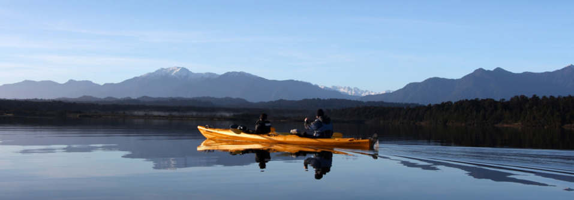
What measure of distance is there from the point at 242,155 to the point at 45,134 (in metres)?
17.3

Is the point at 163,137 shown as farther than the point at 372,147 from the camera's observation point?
Yes

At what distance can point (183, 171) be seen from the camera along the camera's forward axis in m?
14.2

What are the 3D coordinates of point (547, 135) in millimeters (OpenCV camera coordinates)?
(21706, 2969, 40000)

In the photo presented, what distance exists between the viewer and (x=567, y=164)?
52.3 feet

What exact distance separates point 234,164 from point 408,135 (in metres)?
25.2

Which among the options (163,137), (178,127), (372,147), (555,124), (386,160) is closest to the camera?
(386,160)

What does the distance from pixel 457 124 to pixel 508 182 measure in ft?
218

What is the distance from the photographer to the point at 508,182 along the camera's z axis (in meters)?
12.5

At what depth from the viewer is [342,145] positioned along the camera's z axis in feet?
69.7

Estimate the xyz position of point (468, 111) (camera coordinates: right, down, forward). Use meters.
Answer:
(29.48, 1.80, 78.00)

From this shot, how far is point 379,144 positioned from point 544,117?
53.5 m

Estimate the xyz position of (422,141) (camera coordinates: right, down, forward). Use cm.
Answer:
(826, 254, 2928)

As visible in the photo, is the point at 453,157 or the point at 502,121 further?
the point at 502,121

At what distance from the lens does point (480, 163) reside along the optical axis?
16.2 meters

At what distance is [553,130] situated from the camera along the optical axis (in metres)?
52.0

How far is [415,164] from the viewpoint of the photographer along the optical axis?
1636cm

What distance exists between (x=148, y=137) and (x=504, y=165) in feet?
66.2

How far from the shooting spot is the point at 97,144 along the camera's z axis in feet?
75.4

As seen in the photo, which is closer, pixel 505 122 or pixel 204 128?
pixel 204 128

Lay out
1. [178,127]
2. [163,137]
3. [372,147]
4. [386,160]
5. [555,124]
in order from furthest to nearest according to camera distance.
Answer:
[555,124], [178,127], [163,137], [372,147], [386,160]

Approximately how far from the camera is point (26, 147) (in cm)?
2091

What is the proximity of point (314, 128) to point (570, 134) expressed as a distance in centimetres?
3104
